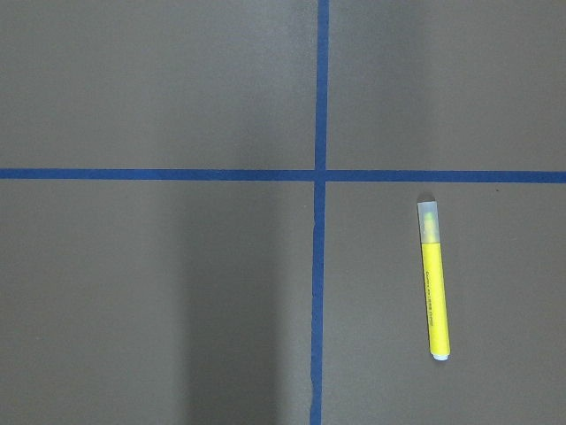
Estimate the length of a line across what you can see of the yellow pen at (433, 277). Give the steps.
True span ≈ 13.5 cm
Endpoints: (427, 199), (440, 360)
Apparent span = √((440 - 427)² + (360 - 199)²) = 162 px
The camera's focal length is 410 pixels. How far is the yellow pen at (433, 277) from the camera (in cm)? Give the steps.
Distance from the camera = focal length × true span / apparent span = 410 × 13.5 / 162 = 34.2 cm
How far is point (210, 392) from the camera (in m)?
0.372
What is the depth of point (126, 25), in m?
0.389
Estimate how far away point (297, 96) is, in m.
0.372
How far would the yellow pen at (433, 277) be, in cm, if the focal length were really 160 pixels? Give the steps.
Distance from the camera = focal length × true span / apparent span = 160 × 13.5 / 162 = 13.3 cm
